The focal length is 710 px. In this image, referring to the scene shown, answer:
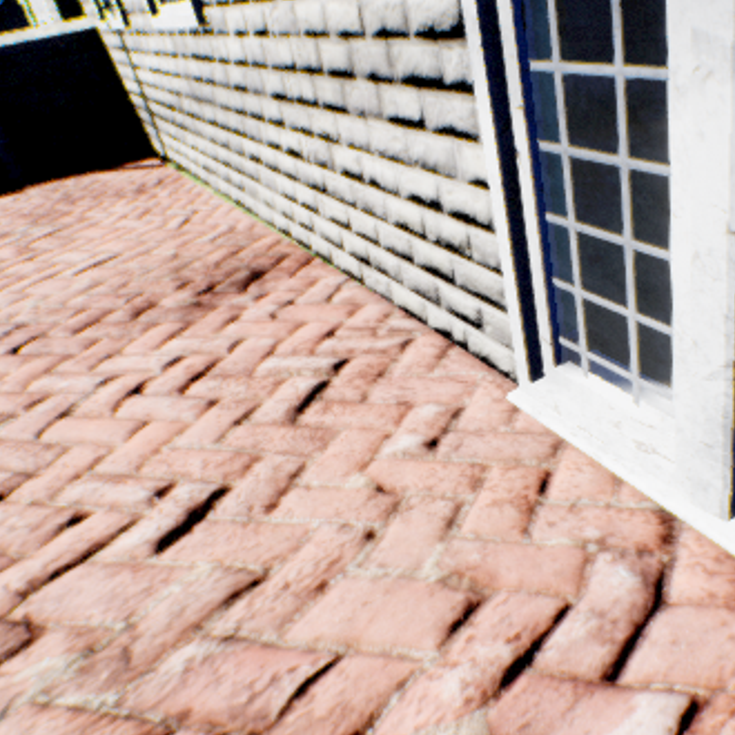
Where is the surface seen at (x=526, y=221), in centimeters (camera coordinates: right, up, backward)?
(40, 36, -171)

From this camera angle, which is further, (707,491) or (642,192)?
(642,192)

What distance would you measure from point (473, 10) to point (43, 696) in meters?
1.69

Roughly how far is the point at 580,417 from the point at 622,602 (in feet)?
1.60

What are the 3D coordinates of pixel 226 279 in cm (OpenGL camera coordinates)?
(-65, 42, -353)

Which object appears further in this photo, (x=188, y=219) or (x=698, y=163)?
(x=188, y=219)

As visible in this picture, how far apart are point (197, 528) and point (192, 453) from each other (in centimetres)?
37

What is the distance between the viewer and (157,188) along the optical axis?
5.41 metres

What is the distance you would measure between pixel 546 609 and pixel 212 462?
1.13m

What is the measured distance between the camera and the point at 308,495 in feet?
6.45

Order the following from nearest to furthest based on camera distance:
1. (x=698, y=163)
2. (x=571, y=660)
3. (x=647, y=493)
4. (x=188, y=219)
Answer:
(x=698, y=163)
(x=571, y=660)
(x=647, y=493)
(x=188, y=219)

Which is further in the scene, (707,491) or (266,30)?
(266,30)

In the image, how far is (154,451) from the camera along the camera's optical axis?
2326mm

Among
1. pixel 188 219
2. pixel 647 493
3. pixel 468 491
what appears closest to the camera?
pixel 647 493

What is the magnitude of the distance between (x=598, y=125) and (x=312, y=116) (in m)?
2.34

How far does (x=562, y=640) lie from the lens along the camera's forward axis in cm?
139

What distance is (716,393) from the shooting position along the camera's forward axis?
126 centimetres

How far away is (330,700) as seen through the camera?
1407 millimetres

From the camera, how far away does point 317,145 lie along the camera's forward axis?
2745 mm

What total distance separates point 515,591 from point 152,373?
1.76m

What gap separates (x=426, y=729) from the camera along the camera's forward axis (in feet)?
4.27

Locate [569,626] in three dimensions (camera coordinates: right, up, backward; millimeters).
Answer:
(416, -528, -1407)

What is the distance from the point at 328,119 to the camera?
253 cm
